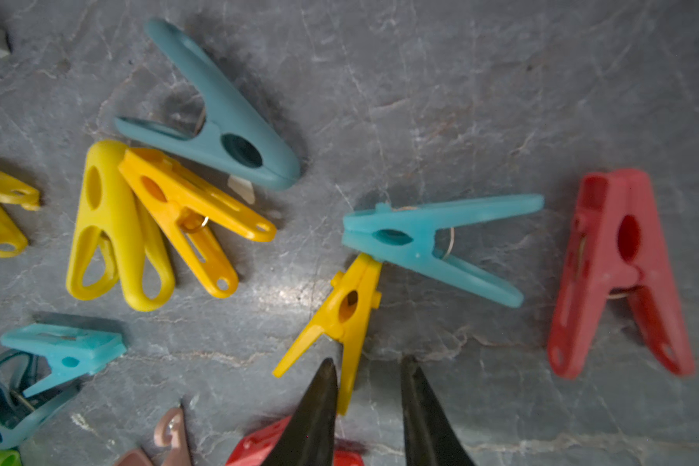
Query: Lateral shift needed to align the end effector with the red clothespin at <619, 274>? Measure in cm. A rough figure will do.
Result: right by 7
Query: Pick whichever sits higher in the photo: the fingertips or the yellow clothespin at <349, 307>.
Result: the yellow clothespin at <349, 307>
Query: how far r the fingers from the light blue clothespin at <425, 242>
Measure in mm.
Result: 54
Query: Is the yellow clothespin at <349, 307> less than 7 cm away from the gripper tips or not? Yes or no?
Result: yes
